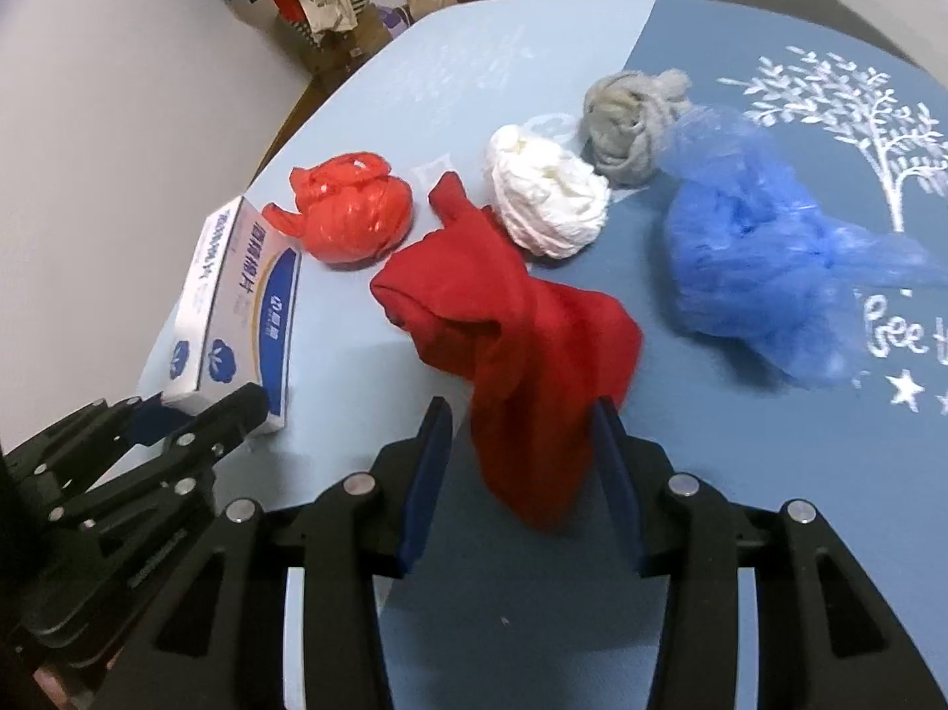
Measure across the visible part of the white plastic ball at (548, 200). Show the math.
Physical size ≈ 5.0 cm
Endpoints: (485, 164), (600, 231)
Apparent size = √((600 − 485)² + (231 − 164)²) = 133 px
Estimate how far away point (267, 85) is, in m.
1.069
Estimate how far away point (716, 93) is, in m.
0.200
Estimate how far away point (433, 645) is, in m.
0.106
